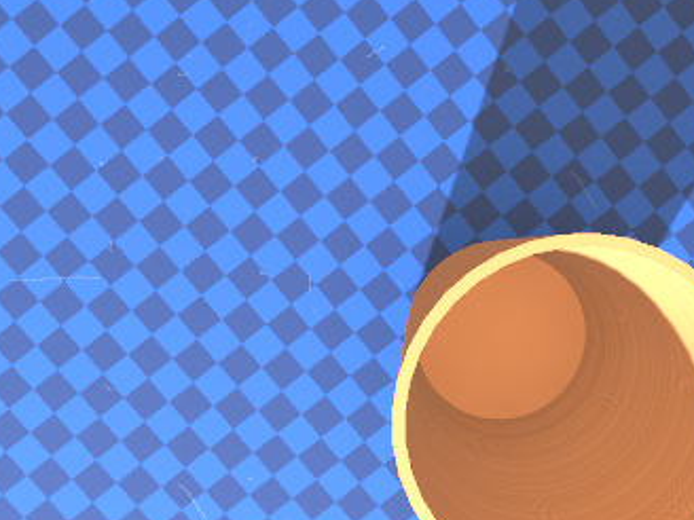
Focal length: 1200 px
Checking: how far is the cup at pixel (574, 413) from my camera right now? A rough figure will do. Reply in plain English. Its depth is about 37 centimeters.
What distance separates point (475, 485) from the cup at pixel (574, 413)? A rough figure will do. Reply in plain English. They're about 6 centimeters apart.
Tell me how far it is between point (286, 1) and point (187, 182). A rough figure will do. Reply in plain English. Straight line: 6 centimeters.
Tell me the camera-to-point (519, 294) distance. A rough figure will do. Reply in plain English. 38 centimeters from the camera.
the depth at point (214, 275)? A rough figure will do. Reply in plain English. Around 38 centimeters.
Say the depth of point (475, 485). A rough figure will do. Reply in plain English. Close to 32 centimeters.
